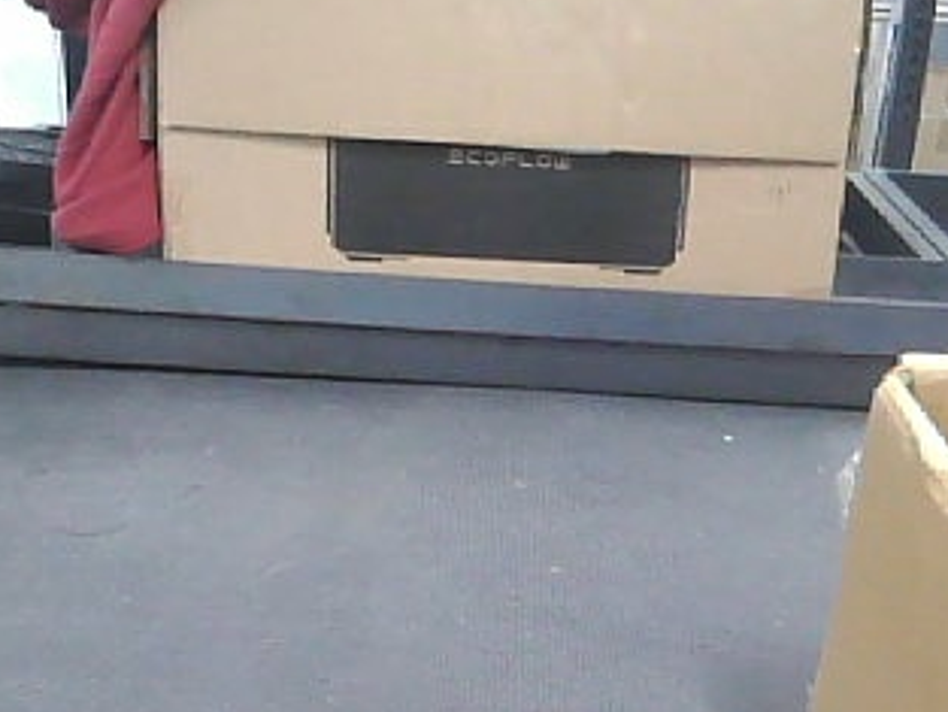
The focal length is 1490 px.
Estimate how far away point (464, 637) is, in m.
0.72
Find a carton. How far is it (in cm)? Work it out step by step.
Position in the image: (573, 113)
Edges: (158, 85), (850, 128)
Span in the image = √((850 - 158)² + (128 - 85)²) = 693 px
True span ≈ 45.0 cm
Depth = focal length × true span / span in the image = 1490 × 45.0 / 693 = 96.8 cm
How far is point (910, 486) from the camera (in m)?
0.47
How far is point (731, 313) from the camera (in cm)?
100.5
